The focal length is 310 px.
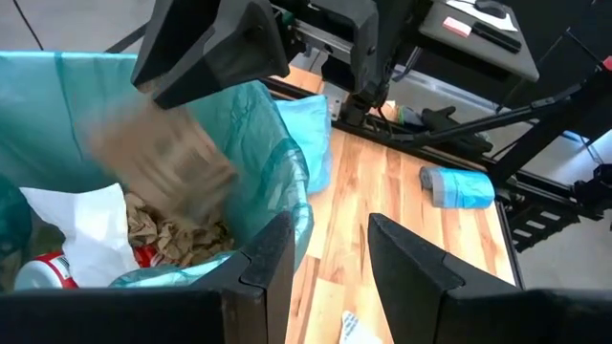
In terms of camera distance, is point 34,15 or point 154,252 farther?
point 34,15

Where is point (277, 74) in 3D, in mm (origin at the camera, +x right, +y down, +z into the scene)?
(-19, -64, 196)

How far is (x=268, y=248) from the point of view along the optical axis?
7.6cm

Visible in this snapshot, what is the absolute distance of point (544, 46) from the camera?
227.8 cm

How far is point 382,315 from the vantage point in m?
0.456

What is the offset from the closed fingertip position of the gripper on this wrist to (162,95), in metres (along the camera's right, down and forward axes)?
(-0.091, -0.063, 0.060)

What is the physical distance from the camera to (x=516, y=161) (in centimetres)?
66.0

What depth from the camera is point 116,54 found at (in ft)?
0.758

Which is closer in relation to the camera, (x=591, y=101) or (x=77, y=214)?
(x=77, y=214)

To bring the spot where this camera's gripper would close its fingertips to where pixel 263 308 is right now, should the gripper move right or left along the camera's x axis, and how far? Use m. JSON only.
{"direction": "left", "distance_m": 0.018}

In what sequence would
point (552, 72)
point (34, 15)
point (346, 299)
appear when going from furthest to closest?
1. point (552, 72)
2. point (34, 15)
3. point (346, 299)

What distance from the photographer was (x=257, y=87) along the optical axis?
0.247 meters

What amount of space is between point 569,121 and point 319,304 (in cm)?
55.8

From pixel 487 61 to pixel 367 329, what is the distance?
2.527ft

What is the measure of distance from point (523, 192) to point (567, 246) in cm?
140.3

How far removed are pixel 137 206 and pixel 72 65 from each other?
0.118 m

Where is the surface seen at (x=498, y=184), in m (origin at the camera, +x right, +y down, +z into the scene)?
(0.437, 0.022, 0.707)

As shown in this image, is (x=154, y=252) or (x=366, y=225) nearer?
(x=154, y=252)

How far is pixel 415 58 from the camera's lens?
2.607 metres

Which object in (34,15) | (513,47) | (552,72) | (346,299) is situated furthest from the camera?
(552,72)

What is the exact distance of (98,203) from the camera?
9.90 inches

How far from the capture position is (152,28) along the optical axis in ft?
0.591

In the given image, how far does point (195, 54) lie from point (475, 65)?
894 millimetres

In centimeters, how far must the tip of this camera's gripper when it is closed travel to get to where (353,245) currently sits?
42.8

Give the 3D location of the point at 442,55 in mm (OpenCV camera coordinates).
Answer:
(377, -336, 867)

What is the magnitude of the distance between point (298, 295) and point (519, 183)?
1.951 ft

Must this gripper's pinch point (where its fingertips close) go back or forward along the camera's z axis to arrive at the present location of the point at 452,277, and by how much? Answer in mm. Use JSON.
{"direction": "back", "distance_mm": 47}
